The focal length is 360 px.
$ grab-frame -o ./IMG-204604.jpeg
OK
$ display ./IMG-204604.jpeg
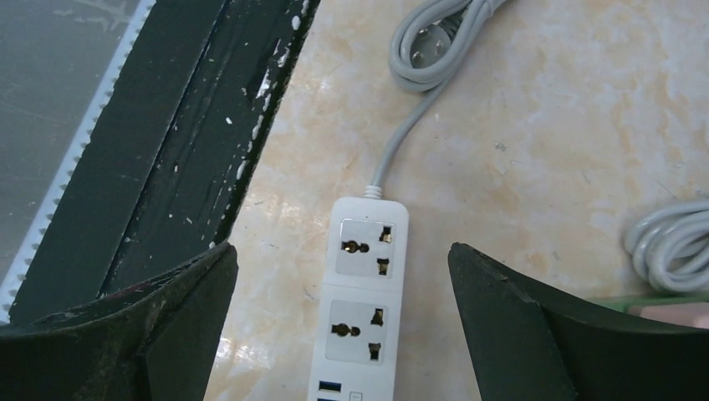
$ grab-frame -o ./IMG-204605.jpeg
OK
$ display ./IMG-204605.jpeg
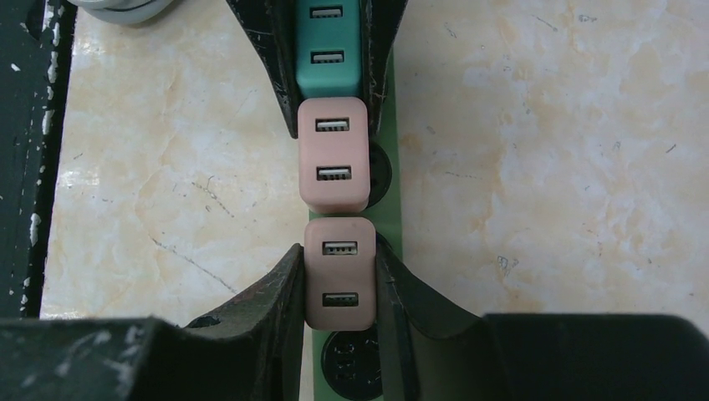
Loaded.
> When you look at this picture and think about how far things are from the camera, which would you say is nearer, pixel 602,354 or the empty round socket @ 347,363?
pixel 602,354
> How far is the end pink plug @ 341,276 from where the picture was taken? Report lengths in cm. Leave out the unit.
12.6
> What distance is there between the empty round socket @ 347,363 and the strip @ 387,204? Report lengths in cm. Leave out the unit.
7.3
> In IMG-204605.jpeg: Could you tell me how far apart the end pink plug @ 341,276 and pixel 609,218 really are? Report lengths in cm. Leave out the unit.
17.2
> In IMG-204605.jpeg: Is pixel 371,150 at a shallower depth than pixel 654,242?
yes
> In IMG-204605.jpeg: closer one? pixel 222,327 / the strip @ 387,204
pixel 222,327
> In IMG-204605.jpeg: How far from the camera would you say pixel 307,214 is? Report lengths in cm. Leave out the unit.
20.9
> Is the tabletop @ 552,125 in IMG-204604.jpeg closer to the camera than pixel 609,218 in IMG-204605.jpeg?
no
